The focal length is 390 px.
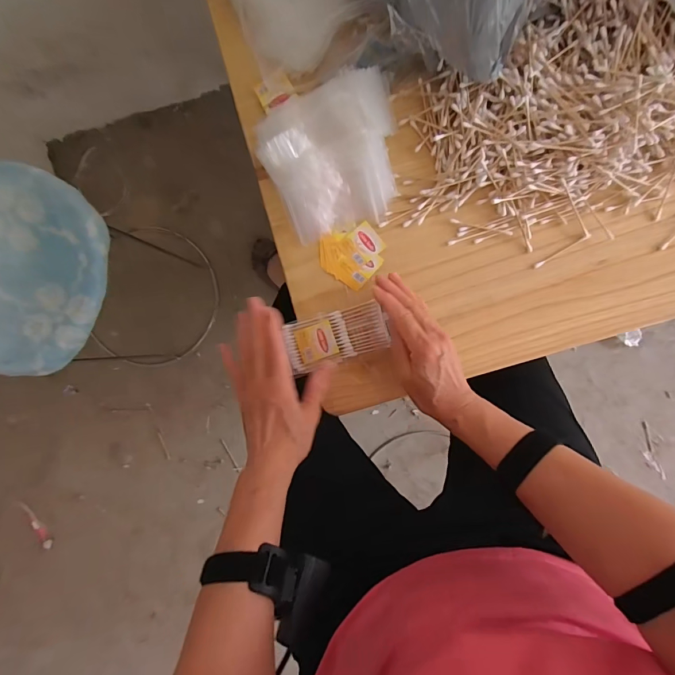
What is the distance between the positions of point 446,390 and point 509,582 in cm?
17.8

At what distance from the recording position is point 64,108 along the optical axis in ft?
2.84

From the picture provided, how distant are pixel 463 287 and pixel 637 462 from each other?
781 mm

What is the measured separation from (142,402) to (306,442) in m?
0.73

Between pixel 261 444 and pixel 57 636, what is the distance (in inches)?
41.02

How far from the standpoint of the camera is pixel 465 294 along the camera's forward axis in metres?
0.44

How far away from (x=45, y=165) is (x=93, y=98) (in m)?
0.20

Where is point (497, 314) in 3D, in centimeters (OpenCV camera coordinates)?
(18.2, -2.6, 44.4)

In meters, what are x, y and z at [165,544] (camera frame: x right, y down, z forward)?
(-0.419, 0.506, 0.951)

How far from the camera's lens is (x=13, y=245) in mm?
561

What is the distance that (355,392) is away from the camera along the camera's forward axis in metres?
0.45

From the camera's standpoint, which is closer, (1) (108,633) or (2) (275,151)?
(2) (275,151)

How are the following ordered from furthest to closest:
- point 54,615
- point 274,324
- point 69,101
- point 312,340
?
1. point 54,615
2. point 69,101
3. point 312,340
4. point 274,324

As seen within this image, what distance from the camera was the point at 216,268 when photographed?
94.6cm

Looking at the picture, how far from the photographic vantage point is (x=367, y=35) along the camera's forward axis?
0.44m

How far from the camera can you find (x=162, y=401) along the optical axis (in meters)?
0.96

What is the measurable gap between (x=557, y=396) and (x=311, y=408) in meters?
0.33

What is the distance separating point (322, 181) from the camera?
42.0cm

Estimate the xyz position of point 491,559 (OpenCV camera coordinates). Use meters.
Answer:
(0.148, 0.213, 0.374)

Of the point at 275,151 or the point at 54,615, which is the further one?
the point at 54,615

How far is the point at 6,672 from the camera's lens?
935 millimetres

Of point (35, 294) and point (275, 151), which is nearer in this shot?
point (275, 151)

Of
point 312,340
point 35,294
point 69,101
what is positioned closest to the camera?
point 312,340
